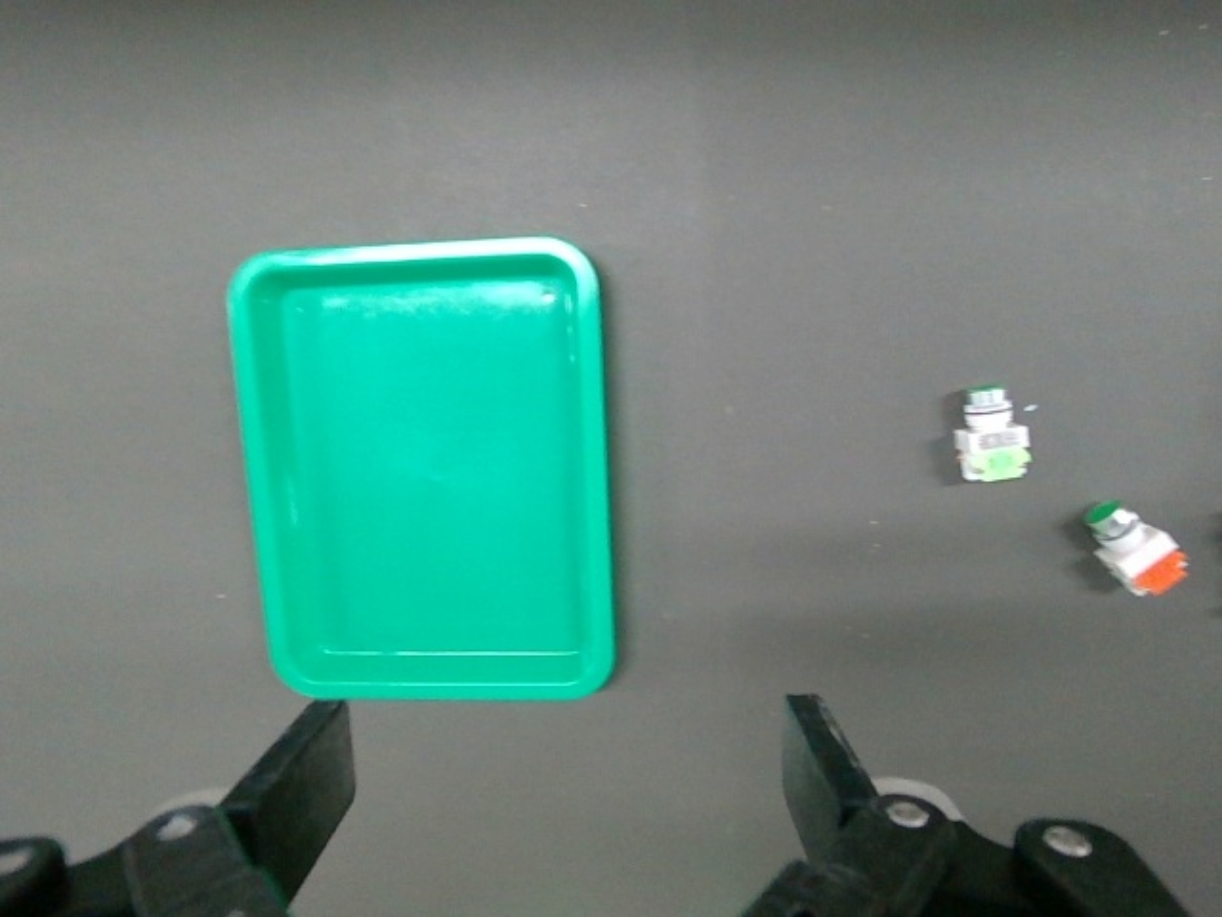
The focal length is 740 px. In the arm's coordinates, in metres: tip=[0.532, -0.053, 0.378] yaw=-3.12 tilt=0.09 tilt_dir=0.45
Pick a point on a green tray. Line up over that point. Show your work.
Green tray: at (422, 381)
Spot straight below the gripper: (647, 484)
Gap right in the image ≈ -0.164 m
Gap up in the image ≈ 0.080 m
Image right, in the arm's axes = (cos(yaw), sin(yaw)) = (cos(-3.12), sin(-3.12)) = (-1.000, -0.022)
Image up, in the arm's axes = (-sin(yaw), cos(yaw)) = (0.022, -1.000)
Move = gap right × image right + gap up × image up = -0.164 × (-1.000, -0.022) + 0.080 × (0.022, -1.000) = (0.166, -0.076) m
New position = tip + move = (0.532, -0.053) + (0.166, -0.076) = (0.698, -0.129) m
Distance to move = √(0.166² + (-0.076)²) = 0.183 m
Lined up to begin with (within 0.02 m)? 0.183 ≥ 0.02, so no
